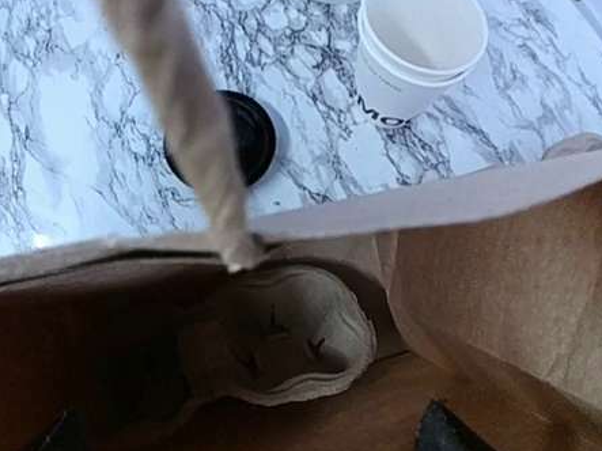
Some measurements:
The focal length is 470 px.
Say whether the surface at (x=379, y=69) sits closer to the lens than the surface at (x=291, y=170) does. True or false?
True.
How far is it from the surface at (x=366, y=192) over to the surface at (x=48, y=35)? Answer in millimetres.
347 millimeters.
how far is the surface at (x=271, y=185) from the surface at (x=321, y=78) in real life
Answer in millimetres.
110 millimeters.
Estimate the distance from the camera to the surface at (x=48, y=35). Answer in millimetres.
396 millimeters.
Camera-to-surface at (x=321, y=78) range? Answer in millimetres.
405 millimeters.
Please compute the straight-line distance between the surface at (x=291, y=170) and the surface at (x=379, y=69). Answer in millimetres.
122 millimeters.
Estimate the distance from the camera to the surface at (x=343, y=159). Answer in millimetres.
391 millimeters.
